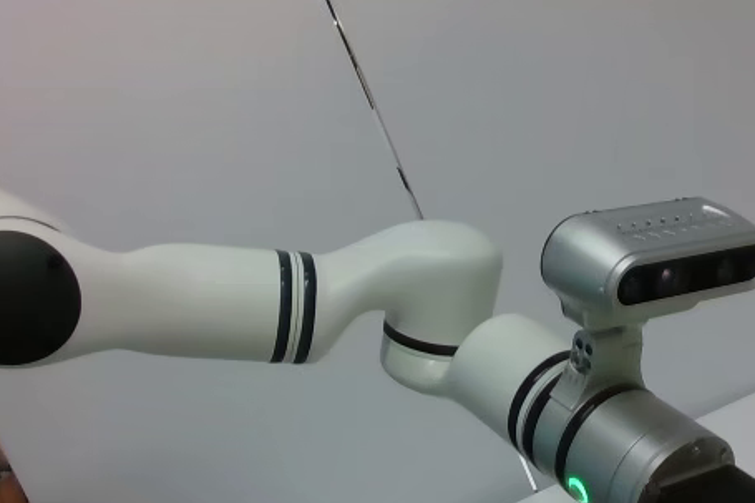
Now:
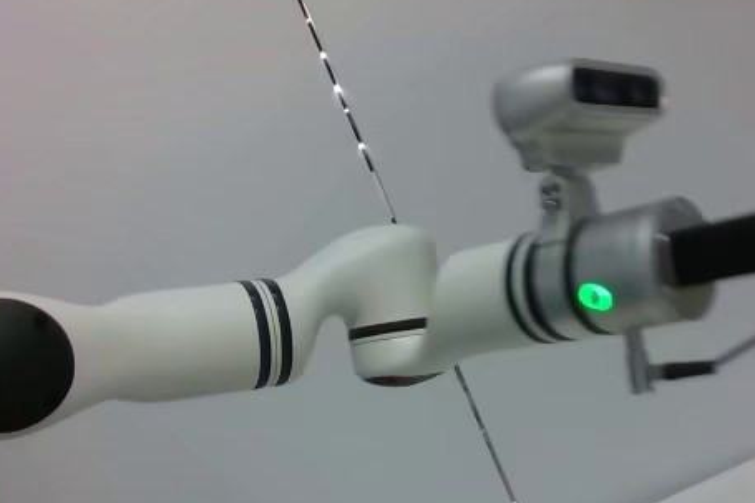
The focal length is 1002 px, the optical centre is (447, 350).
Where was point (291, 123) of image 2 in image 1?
[291, 56]
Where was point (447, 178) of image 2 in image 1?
[448, 113]
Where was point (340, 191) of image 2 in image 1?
[341, 126]
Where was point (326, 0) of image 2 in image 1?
out of view
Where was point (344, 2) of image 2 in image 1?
out of view
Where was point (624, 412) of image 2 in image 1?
hidden
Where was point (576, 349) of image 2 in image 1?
hidden
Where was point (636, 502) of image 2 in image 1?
hidden
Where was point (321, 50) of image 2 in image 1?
out of view
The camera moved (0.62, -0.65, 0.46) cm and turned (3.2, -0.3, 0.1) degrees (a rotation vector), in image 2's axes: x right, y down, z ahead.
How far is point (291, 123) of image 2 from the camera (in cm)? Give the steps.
In image 1: (291, 56)
Lens distortion: small
With the camera's turn undone = (291, 56) rotated by (-3.2, 0.3, -0.1) degrees = (298, 116)
Shift in x = 298 - 291 = 7 px, too small to triangulate
Depth by eye ≈ 84.3 cm
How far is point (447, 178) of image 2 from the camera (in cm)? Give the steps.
In image 1: (448, 113)
Lens distortion: small
With the camera's turn undone = (448, 113) rotated by (-3.2, 0.3, -0.1) degrees = (453, 171)
Shift in y = 171 - 178 = -7 px, too small to triangulate
Depth by eye ≈ 86.3 cm
